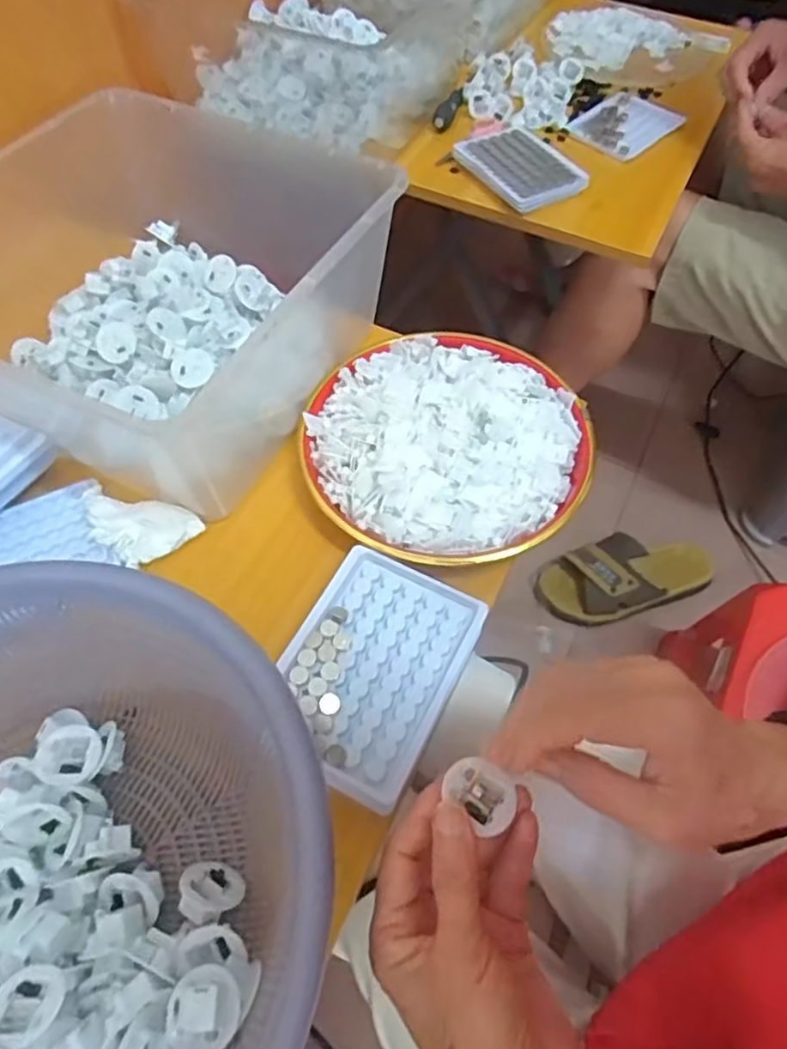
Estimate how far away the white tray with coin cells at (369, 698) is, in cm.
39.8
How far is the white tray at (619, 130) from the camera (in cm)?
80.7
